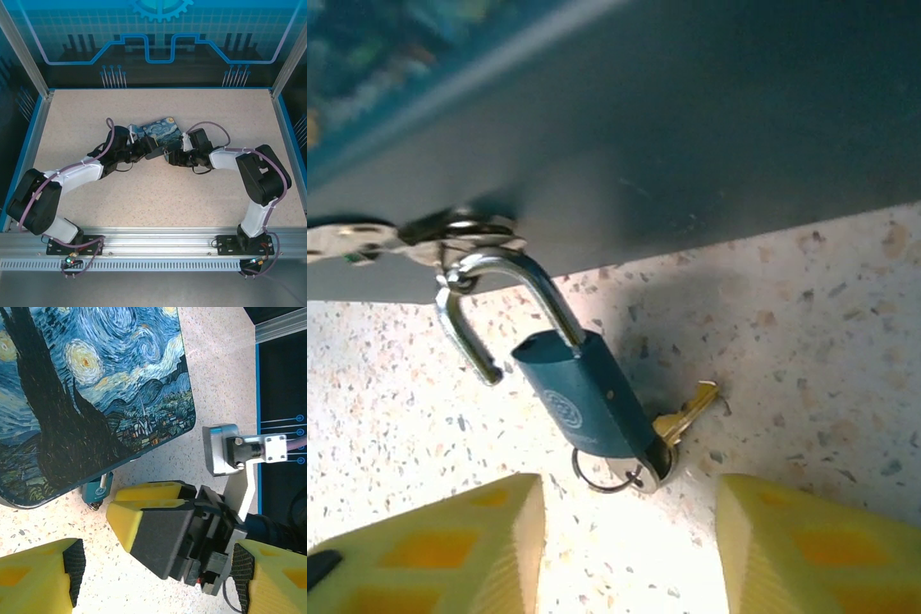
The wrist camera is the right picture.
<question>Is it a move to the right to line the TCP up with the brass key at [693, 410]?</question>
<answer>yes</answer>
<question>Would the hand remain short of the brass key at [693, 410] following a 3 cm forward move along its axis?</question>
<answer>no</answer>
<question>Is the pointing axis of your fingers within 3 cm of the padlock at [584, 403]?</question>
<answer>yes</answer>
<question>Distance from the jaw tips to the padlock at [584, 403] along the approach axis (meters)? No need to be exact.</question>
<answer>0.01 m</answer>
